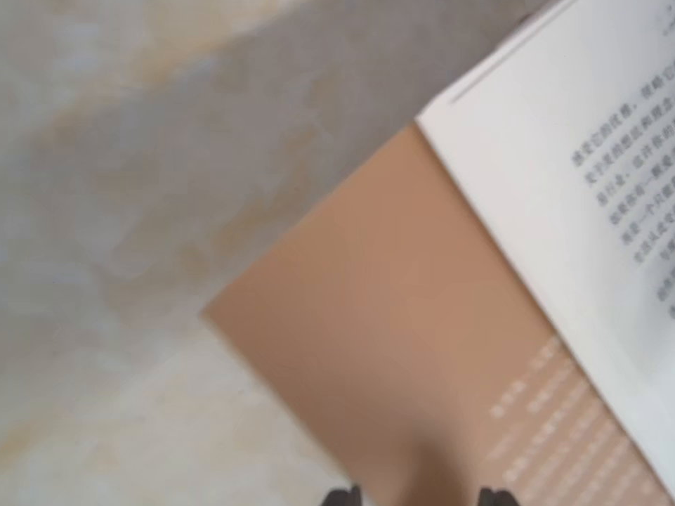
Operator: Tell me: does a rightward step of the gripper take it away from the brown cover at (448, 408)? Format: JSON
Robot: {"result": false}
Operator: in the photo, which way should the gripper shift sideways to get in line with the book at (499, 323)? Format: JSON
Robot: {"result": "right"}
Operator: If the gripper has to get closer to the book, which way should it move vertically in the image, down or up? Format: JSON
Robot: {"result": "up"}
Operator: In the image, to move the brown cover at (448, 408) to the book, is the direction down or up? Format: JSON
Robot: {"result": "up"}
